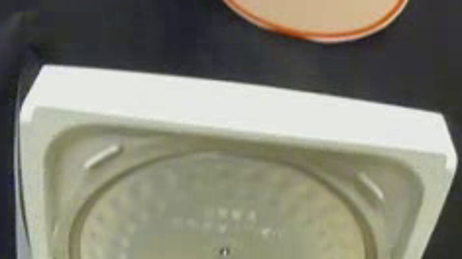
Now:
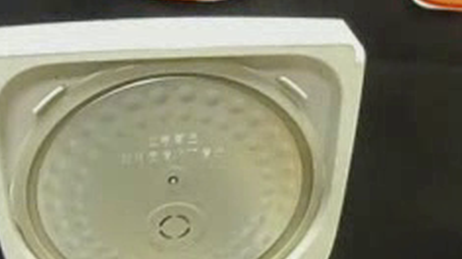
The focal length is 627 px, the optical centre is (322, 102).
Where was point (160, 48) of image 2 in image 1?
[228, 127]
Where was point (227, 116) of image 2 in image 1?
[292, 201]
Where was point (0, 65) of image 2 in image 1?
[54, 117]
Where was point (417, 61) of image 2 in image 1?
out of view
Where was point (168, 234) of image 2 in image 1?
out of view
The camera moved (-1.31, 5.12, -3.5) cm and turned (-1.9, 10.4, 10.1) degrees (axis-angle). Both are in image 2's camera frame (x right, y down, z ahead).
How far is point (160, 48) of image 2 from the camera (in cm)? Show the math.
Same point in image 1: (228, 127)
Lens distortion: too large to triangulate
Estimated depth: about 34.4 cm
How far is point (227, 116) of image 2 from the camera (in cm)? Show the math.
Same point in image 1: (292, 201)
Lens distortion: too large to triangulate
Estimated depth: about 39.1 cm
